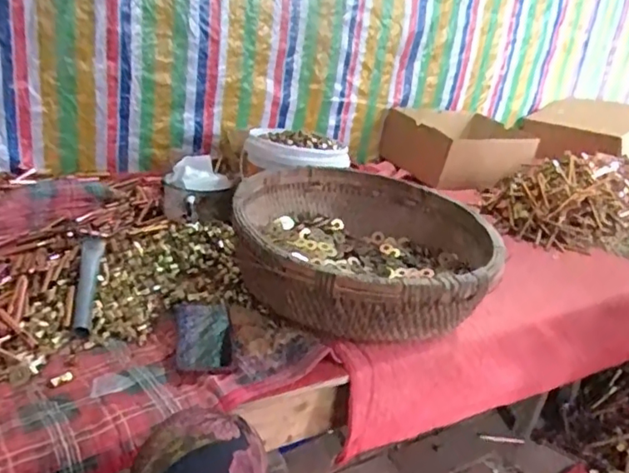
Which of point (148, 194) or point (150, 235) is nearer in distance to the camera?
point (150, 235)

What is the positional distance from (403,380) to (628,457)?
775 millimetres

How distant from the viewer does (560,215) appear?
4.699ft

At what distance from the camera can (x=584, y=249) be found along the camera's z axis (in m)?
1.36

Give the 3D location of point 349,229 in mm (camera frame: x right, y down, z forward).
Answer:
(69, -14, 1142)

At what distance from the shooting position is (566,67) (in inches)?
93.29

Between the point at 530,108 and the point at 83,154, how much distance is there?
5.667 feet

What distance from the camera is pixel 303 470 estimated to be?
123.0 centimetres

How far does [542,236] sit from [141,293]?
0.95 m

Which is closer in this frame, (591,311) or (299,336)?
(299,336)

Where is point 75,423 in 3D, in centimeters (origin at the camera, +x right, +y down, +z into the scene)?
(-26.2, 20.5, 63.9)

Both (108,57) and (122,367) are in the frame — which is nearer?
(122,367)

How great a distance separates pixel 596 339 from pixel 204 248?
81.1cm

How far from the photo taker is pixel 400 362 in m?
0.85

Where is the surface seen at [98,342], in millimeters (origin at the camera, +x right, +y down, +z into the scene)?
(-294, 144, 793)

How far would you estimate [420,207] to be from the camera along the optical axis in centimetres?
107.4

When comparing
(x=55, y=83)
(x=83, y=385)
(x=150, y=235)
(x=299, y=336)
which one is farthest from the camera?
(x=55, y=83)

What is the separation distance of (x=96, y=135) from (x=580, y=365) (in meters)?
1.21

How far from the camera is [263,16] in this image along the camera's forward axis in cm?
161.6

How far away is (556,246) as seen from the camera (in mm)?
1371

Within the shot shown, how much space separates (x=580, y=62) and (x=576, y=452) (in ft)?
5.54

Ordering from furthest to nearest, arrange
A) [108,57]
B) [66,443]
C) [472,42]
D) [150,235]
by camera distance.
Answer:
1. [472,42]
2. [108,57]
3. [150,235]
4. [66,443]

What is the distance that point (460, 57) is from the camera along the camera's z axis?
2042 mm
